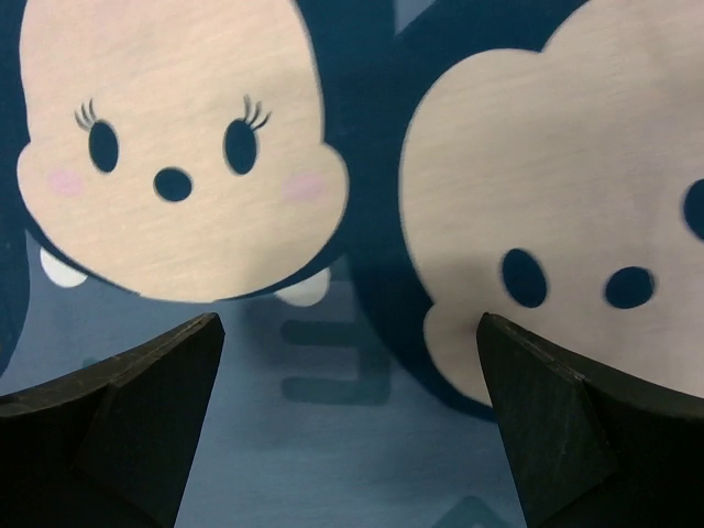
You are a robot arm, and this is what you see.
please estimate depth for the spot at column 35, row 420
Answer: 6.4 centimetres
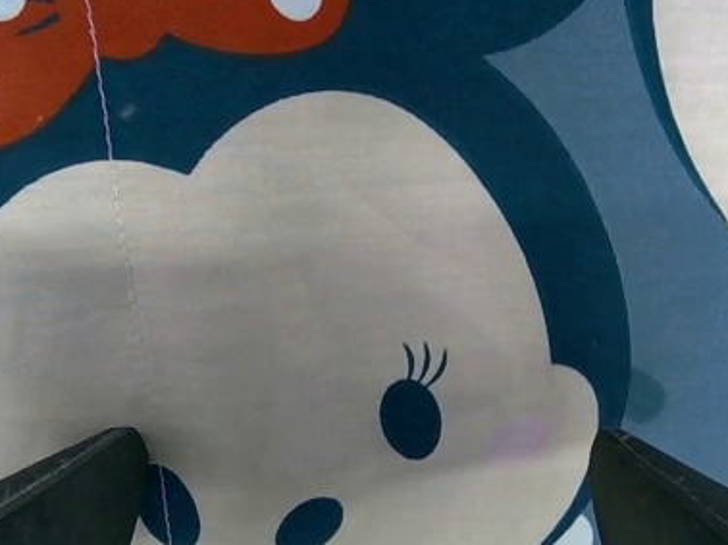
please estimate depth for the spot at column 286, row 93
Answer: 14.1 centimetres
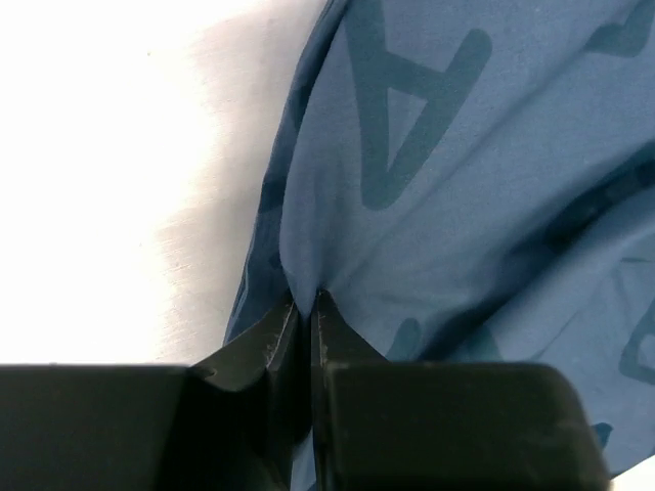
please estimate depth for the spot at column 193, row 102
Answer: 11.6 centimetres
